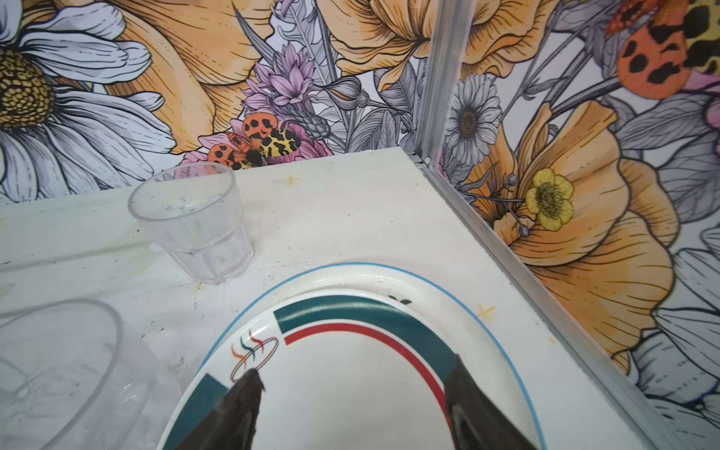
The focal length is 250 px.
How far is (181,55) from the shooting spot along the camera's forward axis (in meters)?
0.321

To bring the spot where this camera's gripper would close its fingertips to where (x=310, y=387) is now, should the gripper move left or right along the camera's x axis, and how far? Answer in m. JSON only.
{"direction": "left", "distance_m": 0.026}

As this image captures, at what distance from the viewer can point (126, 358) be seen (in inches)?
5.26

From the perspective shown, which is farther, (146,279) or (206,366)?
(146,279)

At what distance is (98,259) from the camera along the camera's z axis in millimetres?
285

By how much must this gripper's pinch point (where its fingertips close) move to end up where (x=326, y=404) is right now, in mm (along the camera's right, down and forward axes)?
(-15, 47, 63)

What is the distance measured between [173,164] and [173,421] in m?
0.381

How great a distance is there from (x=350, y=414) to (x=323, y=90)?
39.6 cm

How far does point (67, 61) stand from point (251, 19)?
0.217 meters

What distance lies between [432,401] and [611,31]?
30.5 cm

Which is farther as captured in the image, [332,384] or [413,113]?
[413,113]

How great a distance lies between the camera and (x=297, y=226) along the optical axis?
316mm

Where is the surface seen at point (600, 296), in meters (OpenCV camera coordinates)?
(0.245, 0.053, 0.249)

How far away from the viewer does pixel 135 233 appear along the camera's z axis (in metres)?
0.313

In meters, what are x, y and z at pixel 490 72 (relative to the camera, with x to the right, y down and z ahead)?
(0.180, -0.202, 0.329)

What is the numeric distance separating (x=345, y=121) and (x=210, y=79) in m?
0.202

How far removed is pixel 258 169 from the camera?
1.347 ft

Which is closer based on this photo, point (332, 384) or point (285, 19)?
point (332, 384)

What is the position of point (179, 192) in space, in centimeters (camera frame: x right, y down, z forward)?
(-17.0, -4.2, 24.7)

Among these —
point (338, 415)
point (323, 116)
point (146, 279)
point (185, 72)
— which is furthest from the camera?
point (323, 116)

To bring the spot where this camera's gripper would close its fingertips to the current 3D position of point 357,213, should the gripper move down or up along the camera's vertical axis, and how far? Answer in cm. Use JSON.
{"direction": "up", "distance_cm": 8.0}

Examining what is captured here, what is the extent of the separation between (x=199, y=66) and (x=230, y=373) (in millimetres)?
360

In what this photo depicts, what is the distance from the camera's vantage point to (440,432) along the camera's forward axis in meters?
0.139

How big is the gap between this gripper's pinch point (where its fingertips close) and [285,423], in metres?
0.088

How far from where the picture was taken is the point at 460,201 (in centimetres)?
41.6

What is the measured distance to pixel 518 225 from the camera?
0.330 metres

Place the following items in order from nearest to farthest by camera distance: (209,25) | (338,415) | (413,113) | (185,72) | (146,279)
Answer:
(338,415) < (146,279) < (209,25) < (185,72) < (413,113)
